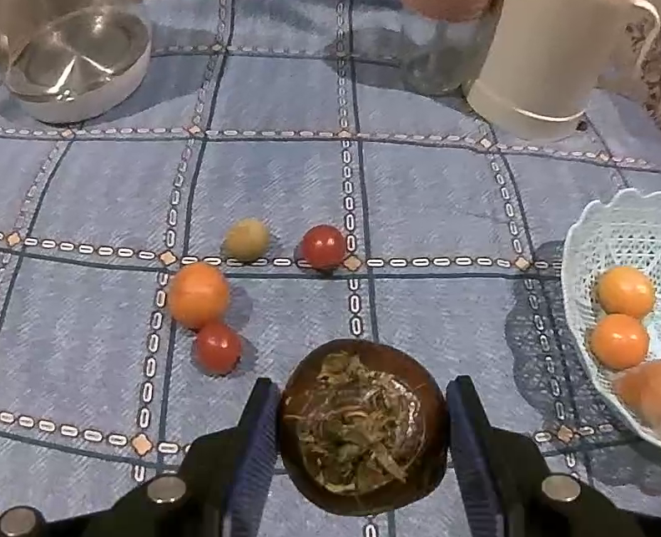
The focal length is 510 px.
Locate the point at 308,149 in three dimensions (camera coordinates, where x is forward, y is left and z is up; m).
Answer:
(0.407, 0.018, 0.095)

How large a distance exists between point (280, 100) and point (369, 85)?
9.0 cm

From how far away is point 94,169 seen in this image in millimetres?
385

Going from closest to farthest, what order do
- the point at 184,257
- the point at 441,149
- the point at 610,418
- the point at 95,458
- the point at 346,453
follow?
the point at 346,453
the point at 95,458
the point at 610,418
the point at 184,257
the point at 441,149

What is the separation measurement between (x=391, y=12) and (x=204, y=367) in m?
0.422

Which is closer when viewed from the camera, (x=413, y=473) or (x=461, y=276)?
(x=413, y=473)

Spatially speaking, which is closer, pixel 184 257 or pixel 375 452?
pixel 375 452

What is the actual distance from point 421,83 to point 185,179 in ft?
0.837

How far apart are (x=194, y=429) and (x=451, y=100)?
379 millimetres

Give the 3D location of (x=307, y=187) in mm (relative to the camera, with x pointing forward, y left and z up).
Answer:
(382, 17, 61)

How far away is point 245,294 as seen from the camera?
0.335 m

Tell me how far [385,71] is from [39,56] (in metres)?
0.354

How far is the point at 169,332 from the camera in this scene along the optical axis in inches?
12.35

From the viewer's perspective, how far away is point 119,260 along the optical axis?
0.339 metres

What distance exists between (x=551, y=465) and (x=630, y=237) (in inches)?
7.66

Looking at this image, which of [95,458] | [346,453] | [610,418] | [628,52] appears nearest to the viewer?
[346,453]

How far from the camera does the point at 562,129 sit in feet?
1.462

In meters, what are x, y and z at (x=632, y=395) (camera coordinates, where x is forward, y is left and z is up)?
(0.283, -0.193, -0.083)

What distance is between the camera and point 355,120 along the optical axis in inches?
17.23

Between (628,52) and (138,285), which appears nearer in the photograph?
(138,285)

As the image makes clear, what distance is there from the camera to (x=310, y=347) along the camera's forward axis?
0.315 metres

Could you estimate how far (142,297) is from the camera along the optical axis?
12.81 inches

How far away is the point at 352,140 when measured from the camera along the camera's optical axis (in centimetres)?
41.8
